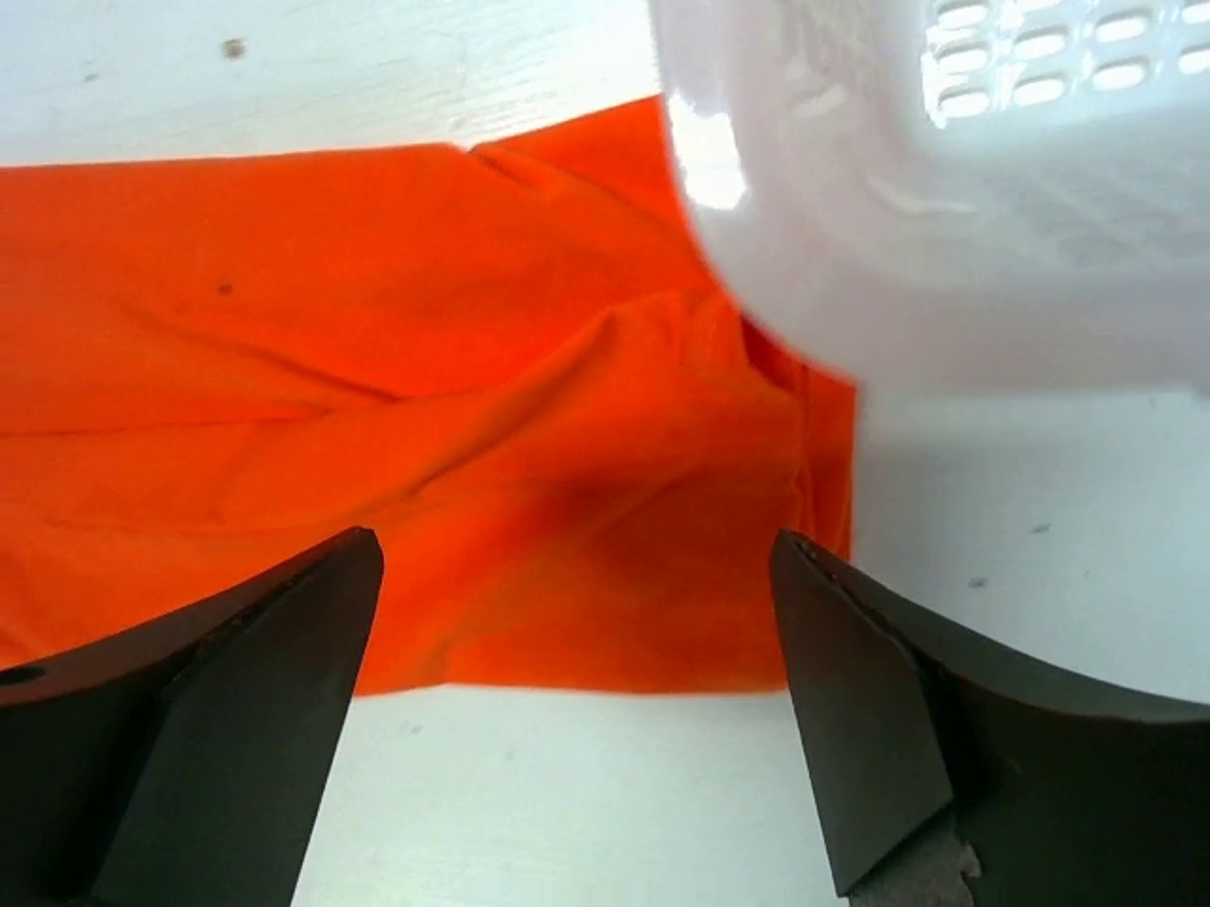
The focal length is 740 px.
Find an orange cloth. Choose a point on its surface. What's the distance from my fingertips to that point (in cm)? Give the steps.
Where the fingertips would meet: pixel (574, 547), depth ≈ 14.9 cm
Orange cloth: pixel (481, 358), depth ≈ 22.1 cm
Ahead = object depth - fingertip depth = 22.1 - 14.9 = 7.2 cm
Right of the fingertips ≈ -3.1 cm
Down from the fingertips ≈ -4.8 cm
Straight-line distance = sqrt(ahead^2 + right^2 + down^2) = sqrt(7.2^2 + (-3.1)^2 + (-4.8)^2) = 9.2 cm
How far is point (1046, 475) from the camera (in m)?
0.191
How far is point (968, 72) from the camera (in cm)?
16.8
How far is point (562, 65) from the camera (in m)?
0.196
